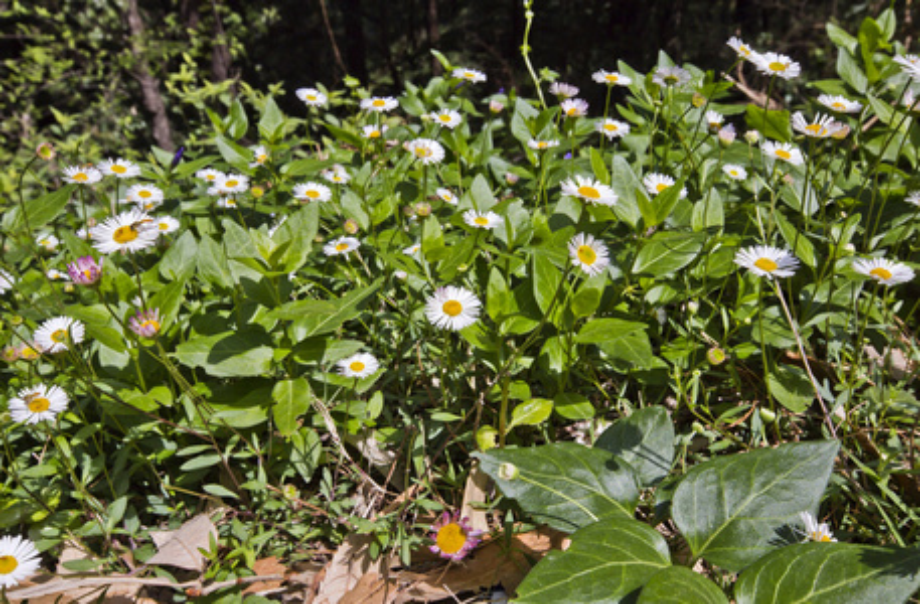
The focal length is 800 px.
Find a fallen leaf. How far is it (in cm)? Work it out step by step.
Pixel: (184, 544)
Opposite edges: (147, 562), (214, 526)
Apparent size = sqrt((214 - 147)^2 + (562 - 526)^2) = 76 px
Physical size ≈ 2.8 cm
Distance = focal length * physical size / apparent size = 800 * 2.8 / 76 = 29.5 cm
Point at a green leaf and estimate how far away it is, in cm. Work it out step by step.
Pixel: (749, 500)
Opposite edges: (685, 536), (836, 451)
Apparent size = sqrt((836 - 685)^2 + (536 - 451)^2) = 173 px
Physical size ≈ 5.4 cm
Distance = focal length * physical size / apparent size = 800 * 5.4 / 173 = 25.0 cm
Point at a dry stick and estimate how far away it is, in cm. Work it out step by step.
Pixel: (806, 361)
Opposite edges: (776, 282), (834, 437)
Apparent size = sqrt((834 - 776)^2 + (437 - 282)^2) = 165 px
Physical size ≈ 6.1 cm
Distance = focal length * physical size / apparent size = 800 * 6.1 / 165 = 29.6 cm
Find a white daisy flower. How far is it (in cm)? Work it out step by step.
Pixel: (123, 232)
Opposite edges: (91, 238), (156, 228)
Apparent size = sqrt((156 - 91)^2 + (238 - 228)^2) = 66 px
Physical size ≈ 2.5 cm
Distance = focal length * physical size / apparent size = 800 * 2.5 / 66 = 30.3 cm
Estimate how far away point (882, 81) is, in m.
0.421
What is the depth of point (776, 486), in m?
0.249
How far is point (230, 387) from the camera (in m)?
0.311
